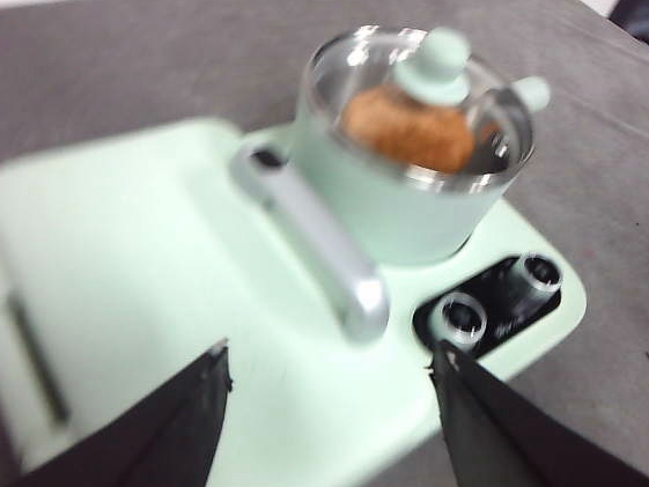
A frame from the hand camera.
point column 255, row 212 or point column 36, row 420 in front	point column 36, row 420
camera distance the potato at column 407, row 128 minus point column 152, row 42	-21 cm
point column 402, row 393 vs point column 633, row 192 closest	point column 402, row 393
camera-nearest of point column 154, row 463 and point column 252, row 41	point column 154, row 463
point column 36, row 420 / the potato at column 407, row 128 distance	26 cm
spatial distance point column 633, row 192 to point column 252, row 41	45 cm
